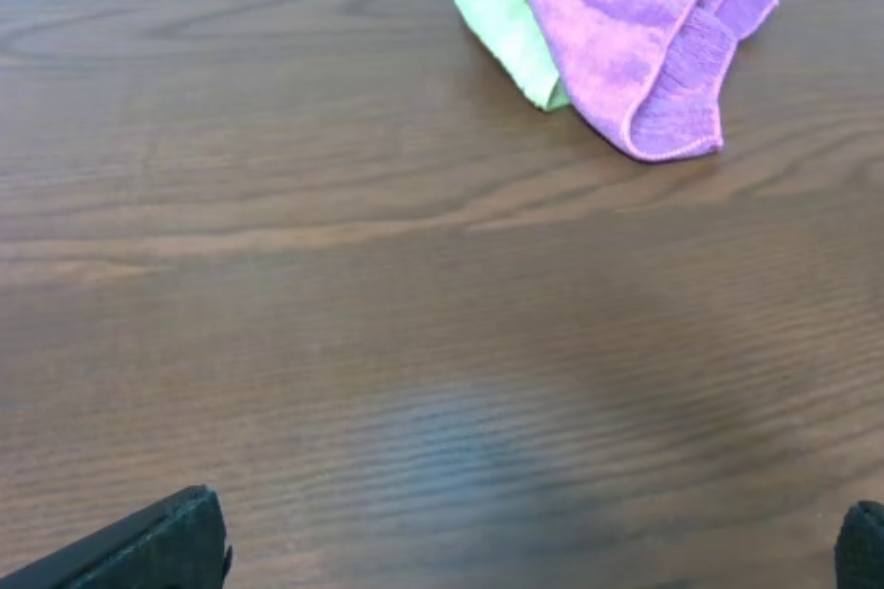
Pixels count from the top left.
Prompt: Required end-effector translation to the purple cloth located at x=646, y=26?
Response: Right 0.066 m, up 0.072 m and forward 0.324 m

Prompt: How far forward is the lime-green cloth located at x=504, y=6, measured from the fingertips along where the gripper points?
Response: About 0.350 m

Prompt: sideways move needed to align with the lime-green cloth located at x=504, y=6?
Response: Left 0.016 m

